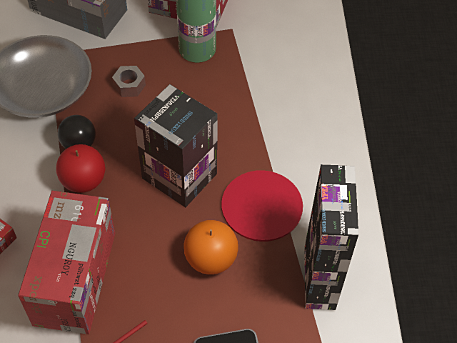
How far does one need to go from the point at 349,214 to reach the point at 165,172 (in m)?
0.268

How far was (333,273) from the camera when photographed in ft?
2.820

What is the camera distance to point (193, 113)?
3.062ft

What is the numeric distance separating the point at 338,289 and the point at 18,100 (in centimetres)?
51.1

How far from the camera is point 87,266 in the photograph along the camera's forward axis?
0.872 metres

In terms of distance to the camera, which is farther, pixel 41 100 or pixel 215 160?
pixel 41 100

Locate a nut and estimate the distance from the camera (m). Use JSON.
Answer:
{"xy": [127, 75], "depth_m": 1.119}

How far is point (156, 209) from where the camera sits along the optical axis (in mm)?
1010

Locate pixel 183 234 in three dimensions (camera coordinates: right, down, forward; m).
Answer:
(-0.055, 0.077, 0.991)

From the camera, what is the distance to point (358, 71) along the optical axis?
2.233 m

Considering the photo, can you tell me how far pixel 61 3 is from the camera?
1151 mm

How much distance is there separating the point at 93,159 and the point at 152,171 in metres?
0.073

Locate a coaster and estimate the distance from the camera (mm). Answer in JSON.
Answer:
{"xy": [262, 206], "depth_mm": 1011}

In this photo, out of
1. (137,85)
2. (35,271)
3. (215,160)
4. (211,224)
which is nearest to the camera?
(35,271)

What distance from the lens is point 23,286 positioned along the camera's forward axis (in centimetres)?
85.8

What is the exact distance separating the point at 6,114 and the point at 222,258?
1.257ft

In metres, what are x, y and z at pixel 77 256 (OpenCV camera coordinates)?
(-0.165, 0.093, 0.878)

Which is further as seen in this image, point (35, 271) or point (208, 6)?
point (208, 6)

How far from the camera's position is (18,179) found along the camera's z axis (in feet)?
3.395
